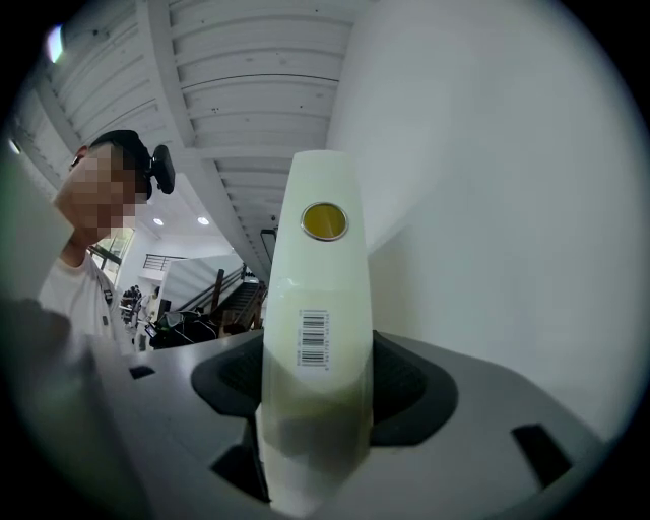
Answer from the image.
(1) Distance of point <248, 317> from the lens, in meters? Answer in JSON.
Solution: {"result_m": 3.192}
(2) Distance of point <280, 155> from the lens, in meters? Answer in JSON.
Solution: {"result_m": 1.139}
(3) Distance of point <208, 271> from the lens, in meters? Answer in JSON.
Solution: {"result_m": 4.191}
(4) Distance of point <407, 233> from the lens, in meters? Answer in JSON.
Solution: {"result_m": 0.173}
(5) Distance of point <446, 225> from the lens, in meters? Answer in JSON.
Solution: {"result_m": 0.117}
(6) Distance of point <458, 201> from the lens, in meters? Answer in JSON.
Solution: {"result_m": 0.102}
